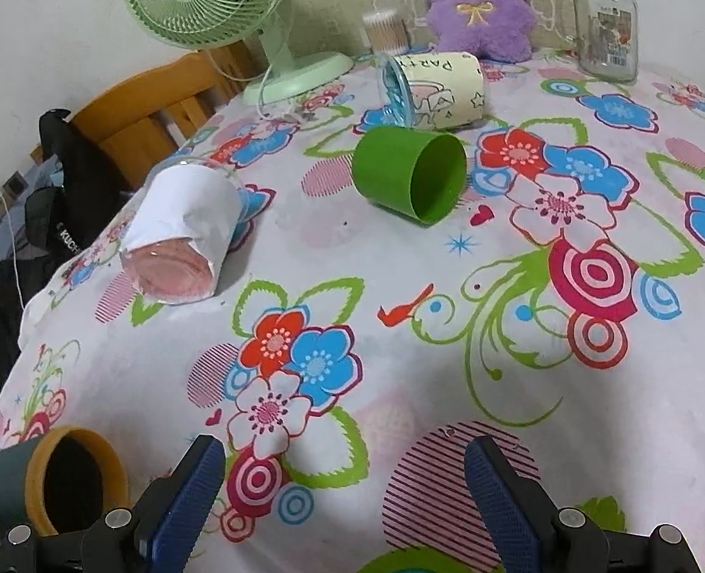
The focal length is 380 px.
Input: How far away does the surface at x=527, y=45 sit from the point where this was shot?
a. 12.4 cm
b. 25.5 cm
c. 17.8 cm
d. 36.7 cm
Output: d
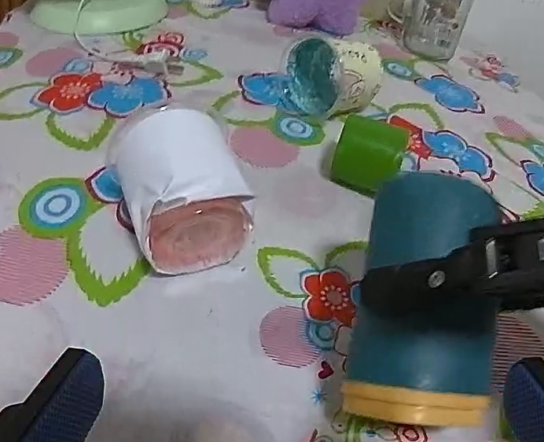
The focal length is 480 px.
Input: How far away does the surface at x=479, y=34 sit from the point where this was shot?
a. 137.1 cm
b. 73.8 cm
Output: b
